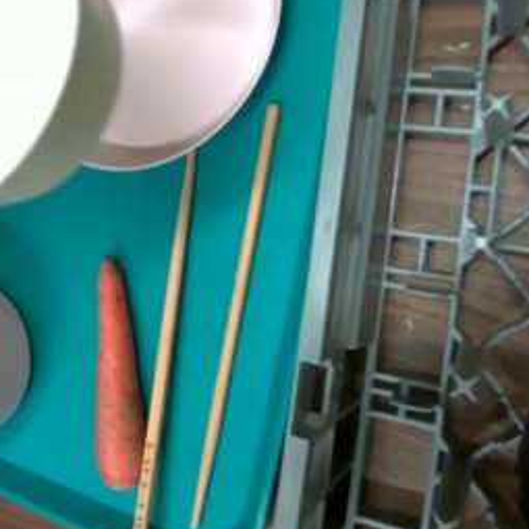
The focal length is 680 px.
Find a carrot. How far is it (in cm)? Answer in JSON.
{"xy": [119, 411], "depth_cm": 37.5}
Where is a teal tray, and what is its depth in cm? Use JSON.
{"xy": [32, 247], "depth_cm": 43.2}
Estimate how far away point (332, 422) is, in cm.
28.4
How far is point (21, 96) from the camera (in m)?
0.27
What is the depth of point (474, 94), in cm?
32.1
